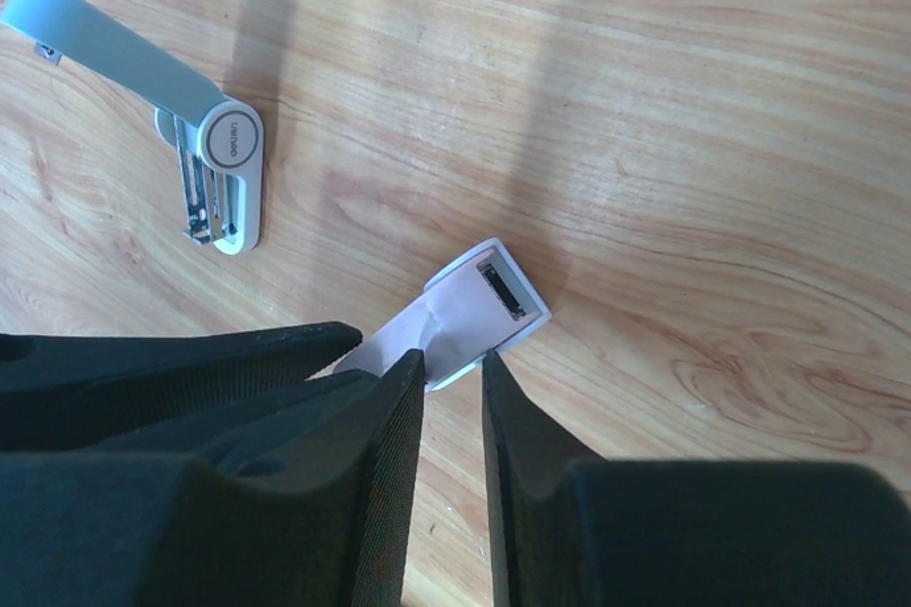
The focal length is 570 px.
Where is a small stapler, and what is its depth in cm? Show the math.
Pixel: (478, 309)
Endpoints: (414, 301), (464, 372)
Size in the image = sqrt((464 - 414)^2 + (372 - 301)^2) = 87 px
Actual size: about 2.4 cm
Distance from the camera = focal length * actual size / size in the image = 570 * 2.4 / 87 = 15.7 cm
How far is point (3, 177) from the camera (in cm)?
36.1
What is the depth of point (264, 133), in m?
0.21
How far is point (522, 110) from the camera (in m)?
0.15
